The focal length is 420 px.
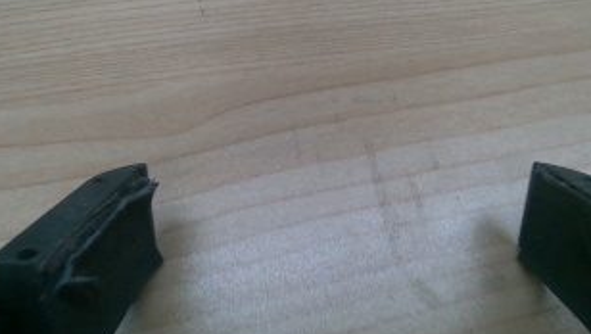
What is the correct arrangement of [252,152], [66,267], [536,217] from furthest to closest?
[252,152] > [536,217] > [66,267]

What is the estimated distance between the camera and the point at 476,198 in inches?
4.23

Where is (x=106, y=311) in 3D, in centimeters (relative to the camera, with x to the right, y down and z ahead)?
(-3.2, 2.5, 7.1)

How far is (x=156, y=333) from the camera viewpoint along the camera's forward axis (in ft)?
0.306

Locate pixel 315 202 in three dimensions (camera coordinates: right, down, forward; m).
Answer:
(0.005, 0.009, 0.107)

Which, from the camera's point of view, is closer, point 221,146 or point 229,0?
point 221,146

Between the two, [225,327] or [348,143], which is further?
[348,143]

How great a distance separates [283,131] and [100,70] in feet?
0.197

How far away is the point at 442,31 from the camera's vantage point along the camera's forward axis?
13.3 cm

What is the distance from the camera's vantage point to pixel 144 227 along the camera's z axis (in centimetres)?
8.2

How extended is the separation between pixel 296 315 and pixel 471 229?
4.8 centimetres

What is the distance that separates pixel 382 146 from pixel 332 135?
14 mm

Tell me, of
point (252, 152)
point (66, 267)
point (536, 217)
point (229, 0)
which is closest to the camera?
point (66, 267)

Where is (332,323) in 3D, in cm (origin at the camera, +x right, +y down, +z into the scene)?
(0.8, 3.5, 9.4)

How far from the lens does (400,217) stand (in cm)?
10.5

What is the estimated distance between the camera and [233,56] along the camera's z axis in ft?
0.420

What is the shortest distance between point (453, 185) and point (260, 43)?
0.072m

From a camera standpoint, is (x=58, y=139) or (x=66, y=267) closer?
(x=66, y=267)

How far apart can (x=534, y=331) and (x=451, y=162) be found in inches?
1.73

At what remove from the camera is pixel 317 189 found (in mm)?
109

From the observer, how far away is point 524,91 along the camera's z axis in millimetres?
122

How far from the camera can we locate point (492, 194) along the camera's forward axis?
0.354 ft

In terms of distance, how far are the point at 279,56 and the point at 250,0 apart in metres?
0.026
